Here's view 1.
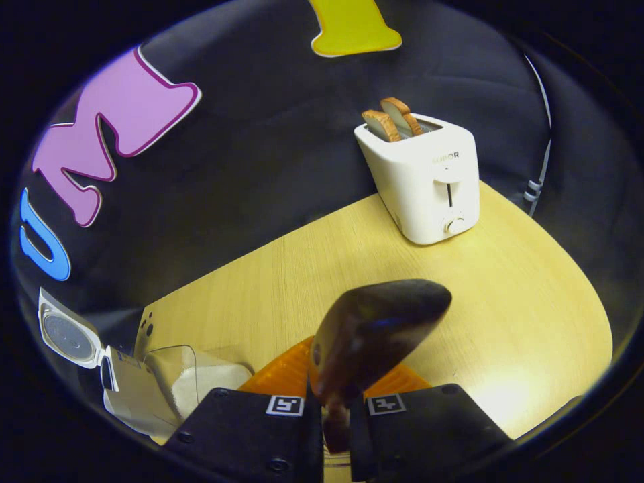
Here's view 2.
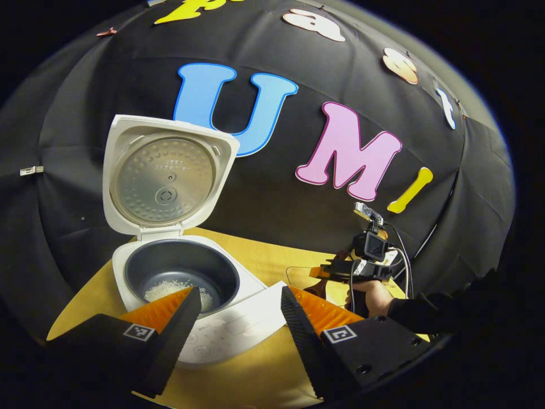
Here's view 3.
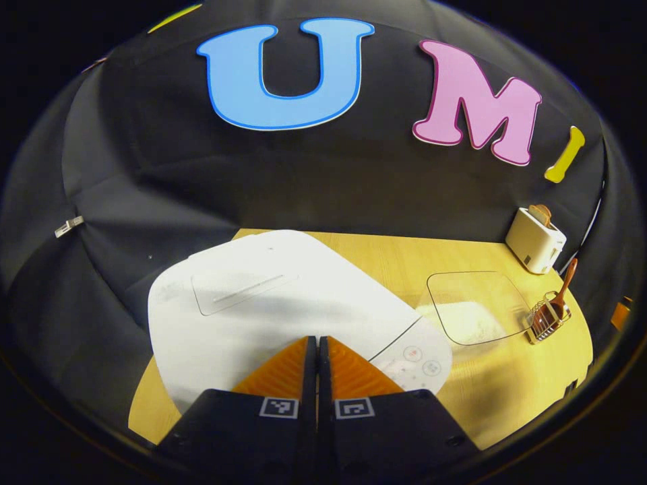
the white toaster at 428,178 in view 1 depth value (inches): 7.9
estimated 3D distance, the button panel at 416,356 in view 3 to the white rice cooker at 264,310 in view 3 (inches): 5.4
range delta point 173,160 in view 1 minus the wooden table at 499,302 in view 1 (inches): 2.6
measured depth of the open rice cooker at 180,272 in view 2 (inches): 14.1
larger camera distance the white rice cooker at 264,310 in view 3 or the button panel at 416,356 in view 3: white rice cooker
